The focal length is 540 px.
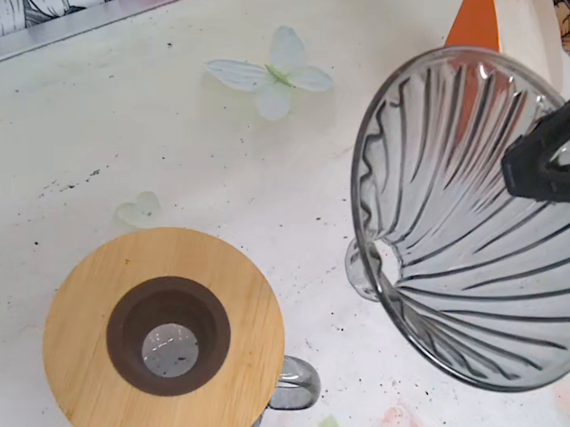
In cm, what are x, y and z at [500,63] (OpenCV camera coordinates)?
(8.1, -5.1, 20.7)

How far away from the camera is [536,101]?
0.208 m

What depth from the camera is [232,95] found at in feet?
1.682

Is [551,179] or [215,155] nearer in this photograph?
[551,179]

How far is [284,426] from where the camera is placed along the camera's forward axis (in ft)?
1.205

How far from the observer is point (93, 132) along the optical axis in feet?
1.523

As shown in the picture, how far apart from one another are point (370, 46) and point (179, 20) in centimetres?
19.0

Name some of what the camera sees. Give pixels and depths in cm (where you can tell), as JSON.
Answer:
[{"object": "wooden lid", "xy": [163, 346], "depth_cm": 29.3}, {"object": "clear ribbed glass dripper", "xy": [483, 229]}]

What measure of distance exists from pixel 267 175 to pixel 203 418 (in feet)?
0.826

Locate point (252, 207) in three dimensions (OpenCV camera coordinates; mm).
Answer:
(-26, -2, 456)

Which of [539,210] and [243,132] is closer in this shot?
[539,210]

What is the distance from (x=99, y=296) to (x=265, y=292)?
8.6 centimetres

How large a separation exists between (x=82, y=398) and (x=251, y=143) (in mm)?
282

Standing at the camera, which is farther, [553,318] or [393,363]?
[393,363]

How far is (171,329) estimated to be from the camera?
29.0cm

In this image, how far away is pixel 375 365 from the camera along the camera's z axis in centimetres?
40.3

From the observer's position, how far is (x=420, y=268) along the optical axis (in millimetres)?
230

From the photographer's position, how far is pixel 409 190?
213mm
